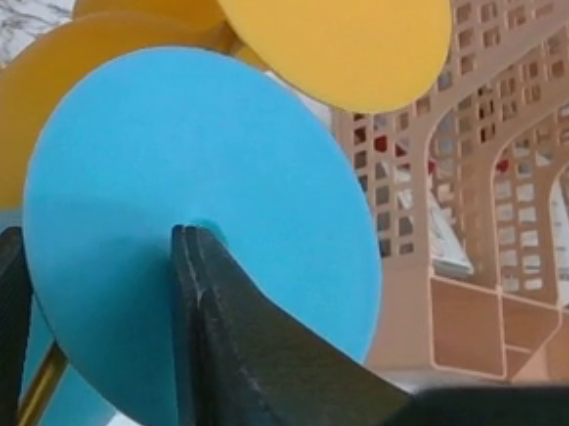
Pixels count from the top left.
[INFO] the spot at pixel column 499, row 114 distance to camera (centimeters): 69.9
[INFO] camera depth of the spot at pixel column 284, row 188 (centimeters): 16.1
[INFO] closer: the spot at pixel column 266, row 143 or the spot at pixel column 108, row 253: spot at pixel column 108, row 253
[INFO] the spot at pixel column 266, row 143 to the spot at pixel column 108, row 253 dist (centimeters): 4.1
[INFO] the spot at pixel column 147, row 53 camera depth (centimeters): 14.9
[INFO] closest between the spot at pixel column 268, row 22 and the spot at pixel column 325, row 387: spot at pixel column 325, row 387
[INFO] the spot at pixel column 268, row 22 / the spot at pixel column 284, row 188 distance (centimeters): 4.1
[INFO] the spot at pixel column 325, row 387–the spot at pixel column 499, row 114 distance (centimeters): 64.6
